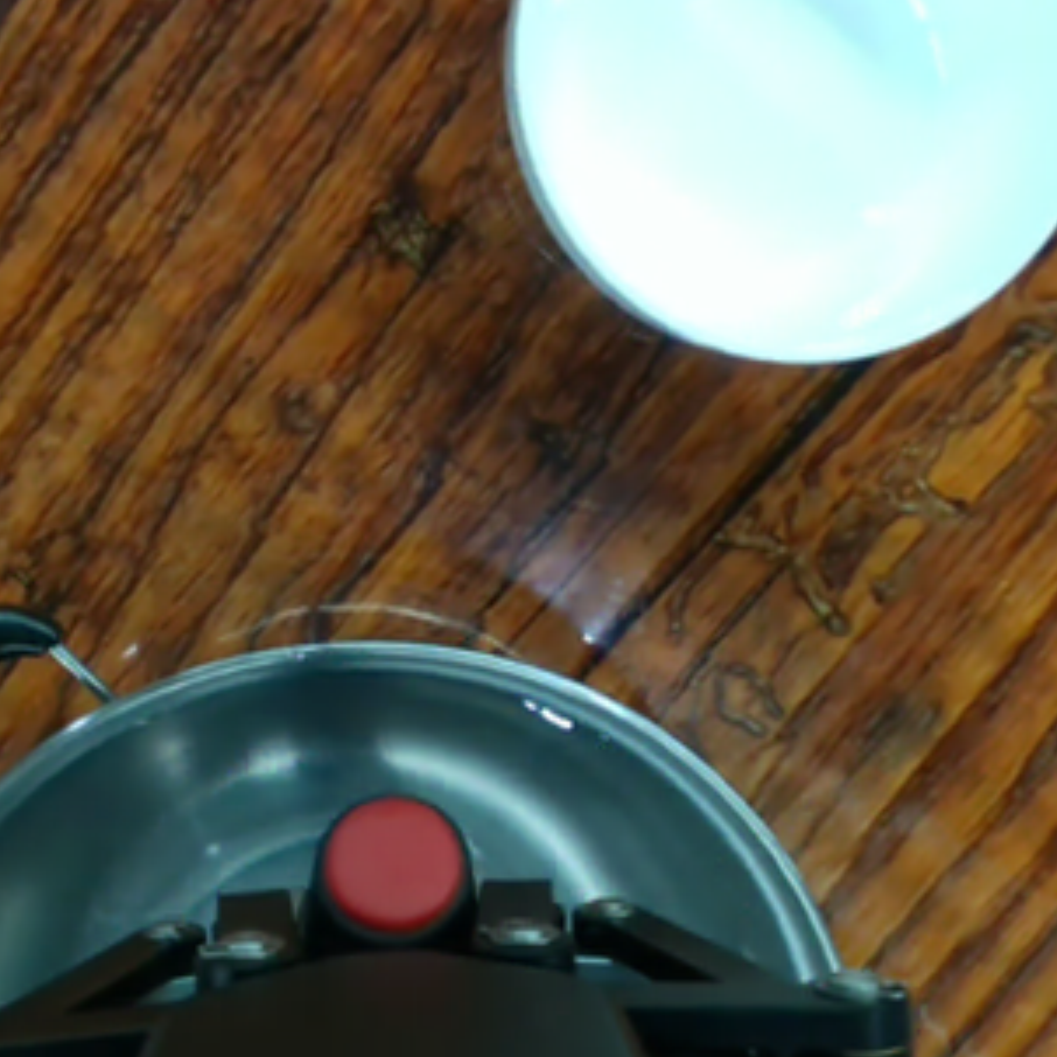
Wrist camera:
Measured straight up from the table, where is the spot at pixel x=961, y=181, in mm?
34 mm
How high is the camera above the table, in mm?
473 mm
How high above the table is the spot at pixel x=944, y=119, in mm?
23 mm
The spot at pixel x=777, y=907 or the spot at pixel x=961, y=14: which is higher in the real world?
The spot at pixel x=777, y=907
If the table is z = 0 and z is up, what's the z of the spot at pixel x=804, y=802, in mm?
0 mm
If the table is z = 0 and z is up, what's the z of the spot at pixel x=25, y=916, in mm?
39 mm
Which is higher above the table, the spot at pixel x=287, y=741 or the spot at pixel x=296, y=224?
The spot at pixel x=287, y=741
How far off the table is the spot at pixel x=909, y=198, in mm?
19 mm
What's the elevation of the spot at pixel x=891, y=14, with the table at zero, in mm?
17 mm
